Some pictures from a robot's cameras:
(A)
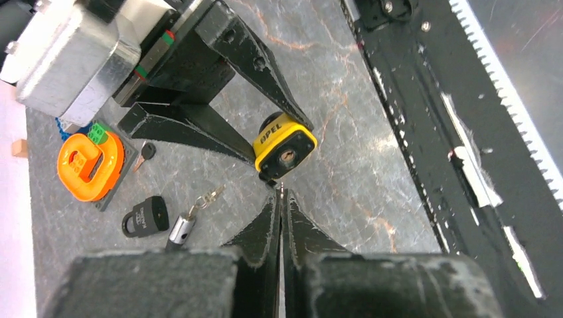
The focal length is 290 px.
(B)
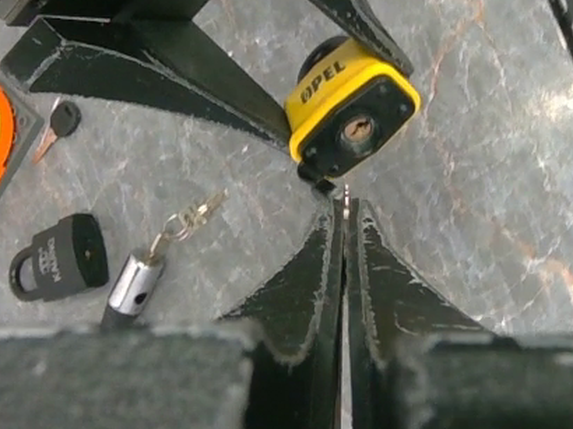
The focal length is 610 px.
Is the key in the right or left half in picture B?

Left

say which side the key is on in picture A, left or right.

Left

